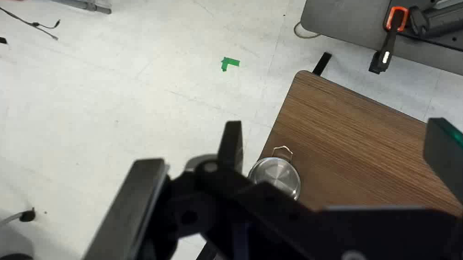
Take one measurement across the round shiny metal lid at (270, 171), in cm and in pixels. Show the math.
Real span: about 9.5 cm
Endpoints: (254, 165), (300, 184)
Span in the image = sqrt((300 - 254)^2 + (184 - 165)^2) = 50 px
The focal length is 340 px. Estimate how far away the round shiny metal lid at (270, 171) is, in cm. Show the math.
Depth = focal length * real span / span in the image = 340 * 9.5 / 50 = 64.6 cm
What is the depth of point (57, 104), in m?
1.70
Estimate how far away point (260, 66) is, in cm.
144.5
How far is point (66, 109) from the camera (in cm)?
169.3
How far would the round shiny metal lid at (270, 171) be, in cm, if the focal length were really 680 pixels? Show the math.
Depth = focal length * real span / span in the image = 680 * 9.5 / 50 = 129.2 cm
